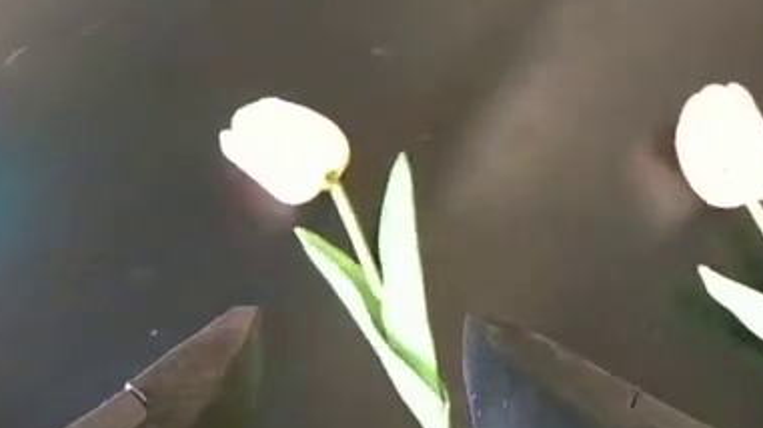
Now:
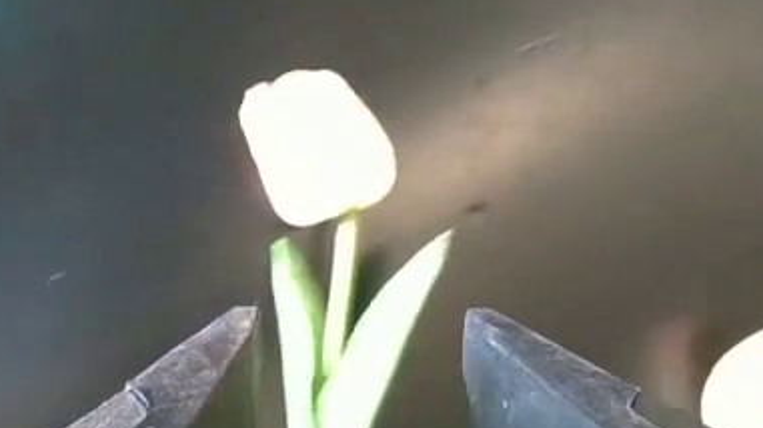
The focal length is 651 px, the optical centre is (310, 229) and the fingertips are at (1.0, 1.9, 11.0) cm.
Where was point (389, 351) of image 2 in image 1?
[414, 273]
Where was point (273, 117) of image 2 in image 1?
[247, 143]
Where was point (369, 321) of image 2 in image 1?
[385, 249]
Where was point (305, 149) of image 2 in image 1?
[279, 152]
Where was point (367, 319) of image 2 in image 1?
[383, 248]
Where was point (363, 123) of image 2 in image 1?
[309, 117]
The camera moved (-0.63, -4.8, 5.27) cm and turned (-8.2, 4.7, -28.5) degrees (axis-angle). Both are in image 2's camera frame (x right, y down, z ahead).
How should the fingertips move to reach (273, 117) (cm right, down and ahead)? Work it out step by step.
In image 1: (247, 143)
Lens distortion: small
Corrected for the turn = (247, 143) rotated by (8.2, -4.7, 28.5) degrees = (266, 14)
Parallax in y = 14 - 117 = -103 px
Pixels from centre = 14 - 229 = -215 px
Depth = (focal length * move down - pixels from centre * move ahead) / parallax = (651 * (-4.8) - (-215) * 5.27) / (-103) = (-3124.8 - (-1133.05)) / (-103) = -1991.75 / (-103) = 19.3 cm
Right of the camera = (x - centre x) * depth / focal length = (273 - 310) * 19.3 / 651 = -1.1 cm
Down from the camera = (y - centre y) * depth / focal length = (117 - 229) * 19.3 / 651 = -3.3 cm
Offset = (right, down, depth) - fingertips = (-1.1, -3.3, 19.3) - (1.0, 1.9, 11.0) = (-2.1, -5.2, 8.3) cm
If I closed now, would that point be between the fingertips? no
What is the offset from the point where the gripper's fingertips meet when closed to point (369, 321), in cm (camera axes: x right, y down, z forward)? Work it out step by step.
In image 1: (385, 249)
Lens distortion: small
Corrected for the turn = (385, 249) rotated by (8.2, -4.7, 28.5) degrees = (338, 180)
Parallax in y = 180 - 321 = -141 px
Pixels from centre = 180 - 229 = -49 px
Depth = (focal length * move down - pixels from centre * move ahead) / parallax = (651 * (-4.8) - (-49) * 5.27) / (-141) = (-3124.8 - (-258.23)) / (-141) = -2866.57 / (-141) = 20.3 cm
Right of the camera = (x - centre x) * depth / focal length = (369 - 310) * 20.3 / 651 = 1.8 cm
Down from the camera = (y - centre y) * depth / focal length = (321 - 229) * 20.3 / 651 = 2.9 cm
Offset = (right, down, depth) - fingertips = (1.8, 2.9, 20.3) - (1.0, 1.9, 11.0) = (0.8, 1.0, 9.3) cm
If I closed now, would that point be between the fingertips? no
